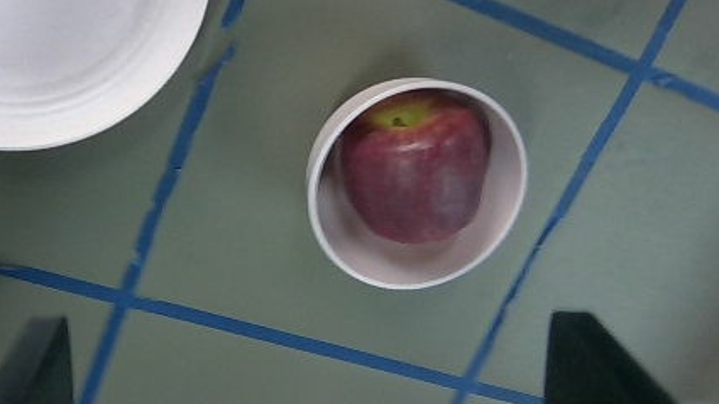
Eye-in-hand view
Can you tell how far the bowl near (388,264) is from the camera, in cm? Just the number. 44.5
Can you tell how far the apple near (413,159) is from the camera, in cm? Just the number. 40.3
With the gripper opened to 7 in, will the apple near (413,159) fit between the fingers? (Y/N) Y.
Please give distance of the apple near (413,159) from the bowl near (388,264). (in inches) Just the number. 2.9
